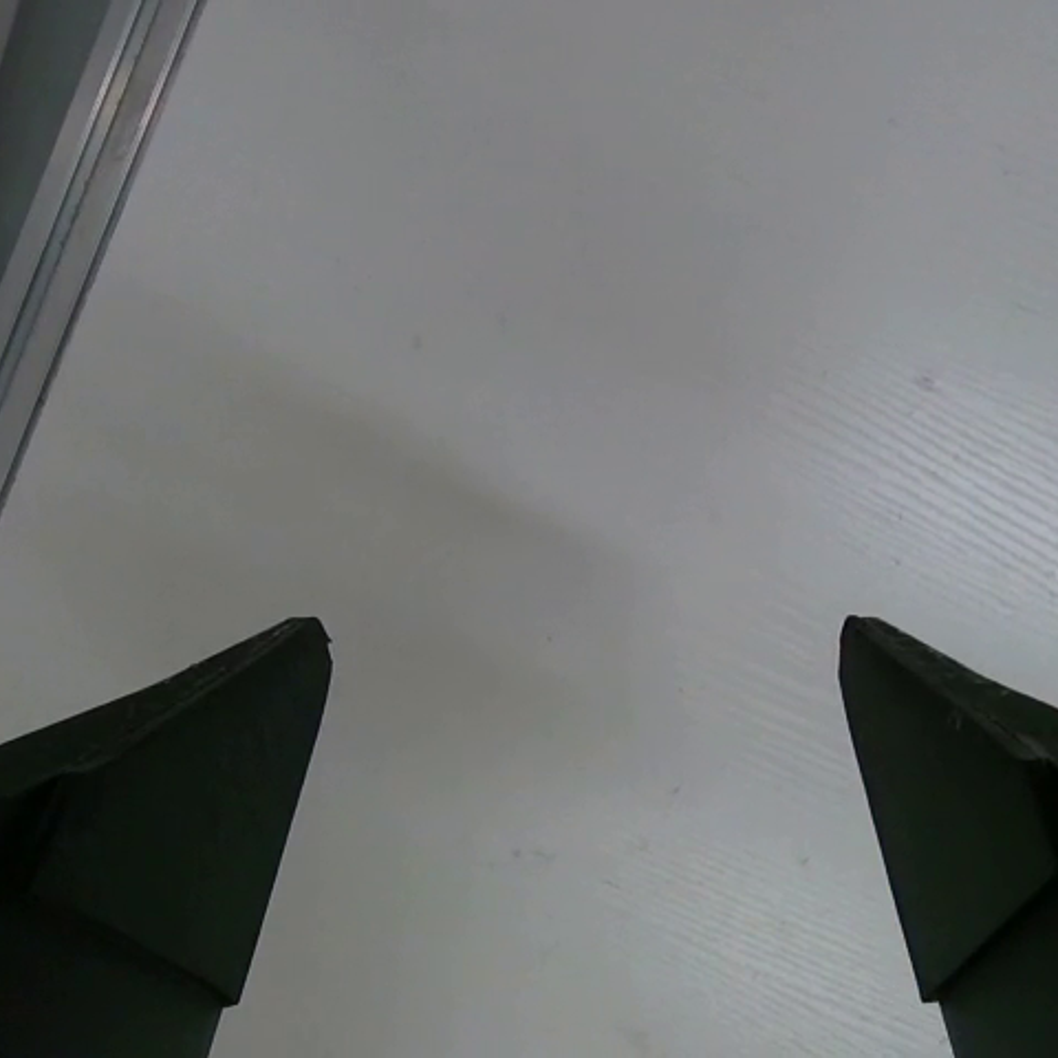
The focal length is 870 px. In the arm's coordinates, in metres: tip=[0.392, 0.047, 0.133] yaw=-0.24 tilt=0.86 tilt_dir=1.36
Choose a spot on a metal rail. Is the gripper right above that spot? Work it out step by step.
Metal rail: at (31, 331)
Where the gripper would land: (606, 581)
Gap right in the image ≈ -0.186 m
Gap up in the image ≈ 0.081 m
Image right, in the arm's axes = (cos(yaw), sin(yaw)) = (cos(-0.24), sin(-0.24)) = (0.971, -0.238)
Image up, in the arm's axes = (-sin(yaw), cos(yaw)) = (0.238, 0.971)
Move = gap right · image right + gap up · image up = -0.186 · (0.971, -0.238) + 0.081 · (0.238, 0.971) = (-0.161, 0.123) m
Target = tip + move = (0.392, 0.047) + (-0.161, 0.123) = (0.231, 0.170) m
Length of the move = √((-0.161)² + 0.123²) = 0.203 m
Lined up (within 0.02 m)? 0.203 ≥ 0.02, so no
